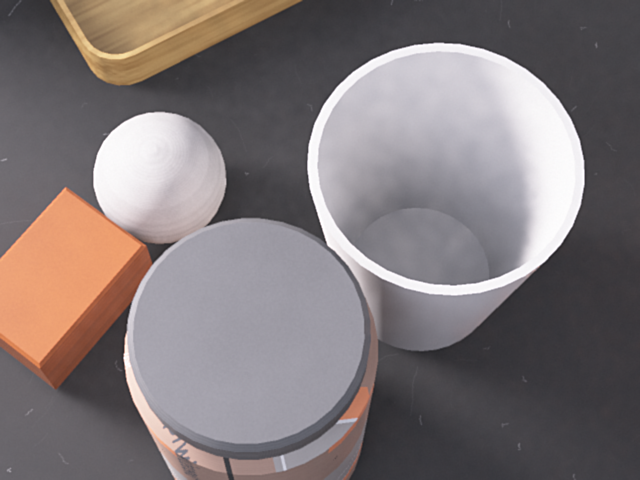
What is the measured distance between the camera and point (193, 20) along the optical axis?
0.527m

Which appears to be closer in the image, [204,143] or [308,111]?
[204,143]

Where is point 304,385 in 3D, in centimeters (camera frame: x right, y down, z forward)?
(-0.4, 4.2, 35.5)

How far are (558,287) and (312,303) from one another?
0.577ft

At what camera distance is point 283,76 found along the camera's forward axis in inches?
21.39

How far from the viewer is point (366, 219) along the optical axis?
19.96 inches

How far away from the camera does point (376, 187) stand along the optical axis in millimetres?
491

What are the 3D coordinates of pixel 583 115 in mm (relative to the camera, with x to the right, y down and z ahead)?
(114, -54, 538)

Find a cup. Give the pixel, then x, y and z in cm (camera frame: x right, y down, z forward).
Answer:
[443,186], at (5.0, -2.2, 49.9)

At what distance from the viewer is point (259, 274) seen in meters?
0.368

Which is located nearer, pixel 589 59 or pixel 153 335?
pixel 153 335

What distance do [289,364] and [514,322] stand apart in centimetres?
17.0

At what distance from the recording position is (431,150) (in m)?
0.478

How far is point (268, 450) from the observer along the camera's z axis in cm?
35.1

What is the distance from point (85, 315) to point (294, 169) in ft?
0.373

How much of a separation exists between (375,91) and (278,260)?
0.092m

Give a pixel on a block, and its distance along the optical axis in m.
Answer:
(66, 286), 0.471 m

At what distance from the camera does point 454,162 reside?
1.582 ft
